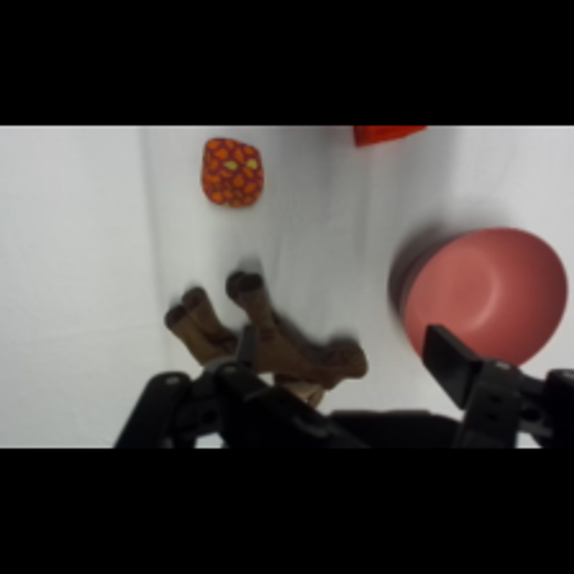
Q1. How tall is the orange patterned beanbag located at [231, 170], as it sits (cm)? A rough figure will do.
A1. 4

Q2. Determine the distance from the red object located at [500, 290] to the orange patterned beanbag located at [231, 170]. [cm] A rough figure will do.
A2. 35

